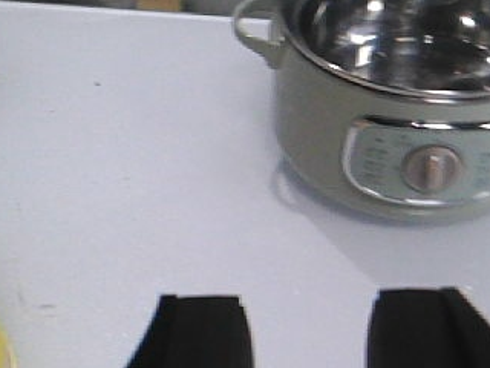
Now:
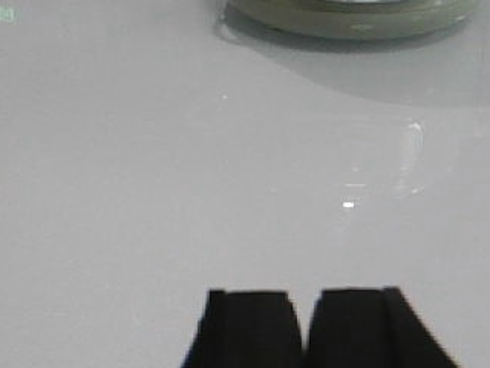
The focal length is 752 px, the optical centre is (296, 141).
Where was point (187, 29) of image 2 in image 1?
[246, 185]
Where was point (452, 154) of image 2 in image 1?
out of view
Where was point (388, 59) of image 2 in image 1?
[447, 241]
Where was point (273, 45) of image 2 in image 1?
[331, 214]
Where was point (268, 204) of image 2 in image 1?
out of view
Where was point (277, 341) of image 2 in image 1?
on the gripper
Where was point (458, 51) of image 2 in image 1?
out of view
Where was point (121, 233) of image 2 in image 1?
out of view
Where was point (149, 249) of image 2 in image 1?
out of view
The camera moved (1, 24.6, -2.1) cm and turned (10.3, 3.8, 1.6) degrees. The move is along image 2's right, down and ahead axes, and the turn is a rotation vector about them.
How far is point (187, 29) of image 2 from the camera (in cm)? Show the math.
Match in image 1: (246, 185)
Lens distortion: small
With the camera's turn undone = (246, 185) rotated by (-10.3, -3.8, -1.6) degrees = (197, 327)
Disparity in y = 327 - 29 = 298 px
Pixels from centre = 327 - 141 = 186 px
Depth = (focal length * move down - pixels from centre * move ahead) / disparity = (752 * 24.6 - 186 * (-2.1)) / 298 = (18499.2 - (-390.6)) / 298 = 18889.8 / 298 = 63.4 cm
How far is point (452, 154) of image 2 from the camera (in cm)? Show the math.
Match in image 1: out of view, so can't triangulate
Depth ≈ 46.9 cm
